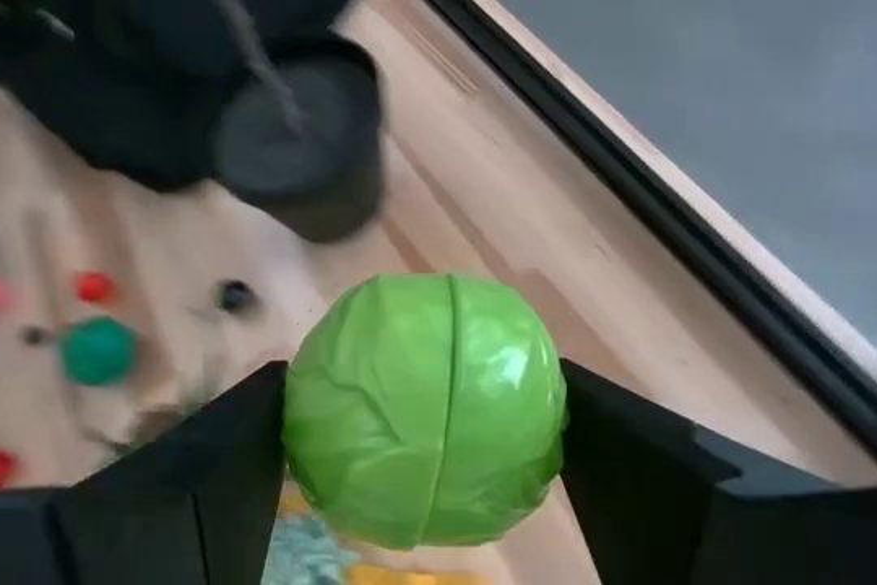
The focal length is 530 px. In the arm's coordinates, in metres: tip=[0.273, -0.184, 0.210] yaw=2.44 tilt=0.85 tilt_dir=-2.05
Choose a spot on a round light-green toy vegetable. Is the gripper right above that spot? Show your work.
Round light-green toy vegetable: at (424, 405)
Where the gripper would land: (423, 383)
Error right in the picture ≈ 0.004 m
Error up in the picture ≈ -0.011 m
Picture right, in the arm's axes = (cos(yaw), sin(yaw)) = (cos(2.44), sin(2.44)) = (-0.764, 0.645)
Picture up, in the arm's axes = (-sin(yaw), cos(yaw)) = (-0.645, -0.764)
Move = error right × picture right + error up × picture up = 0.004 × (-0.764, 0.645) + (-0.011) × (-0.645, -0.764) = (0.004, 0.011) m
New position = tip + move = (0.273, -0.184) + (0.004, 0.011) = (0.277, -0.173) m
Length of the move = √(0.004² + 0.011²) = 0.012 m
Lined up (within 0.02 m)? 0.012 < 0.02, so yes
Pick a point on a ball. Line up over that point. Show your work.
Ball: at (315, 439)
Where the gripper would land: (423, 383)
Error right in the picture ≈ -0.016 m
Error up in the picture ≈ -0.015 m
Picture right, in the arm's axes = (cos(yaw), sin(yaw)) = (cos(2.44), sin(2.44)) = (-0.764, 0.645)
Picture up, in the arm's axes = (-sin(yaw), cos(yaw)) = (-0.645, -0.764)
Move = error right × picture right + error up × picture up = -0.016 × (-0.764, 0.645) + (-0.015) × (-0.645, -0.764) = (0.022, 0.001) m
New position = tip + move = (0.273, -0.184) + (0.022, 0.001) = (0.295, -0.183) m
Length of the move = √(0.022² + 0.001²) = 0.022 m
Lined up to begin with (within 0.02 m)? 0.022 ≥ 0.02, so no
